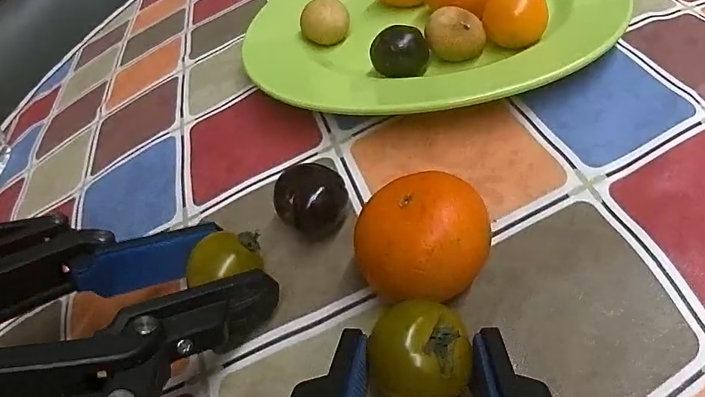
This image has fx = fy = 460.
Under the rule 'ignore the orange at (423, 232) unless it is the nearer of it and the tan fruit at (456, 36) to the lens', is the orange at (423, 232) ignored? no
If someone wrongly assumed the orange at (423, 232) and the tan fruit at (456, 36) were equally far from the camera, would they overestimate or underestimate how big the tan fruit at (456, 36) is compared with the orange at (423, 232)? underestimate
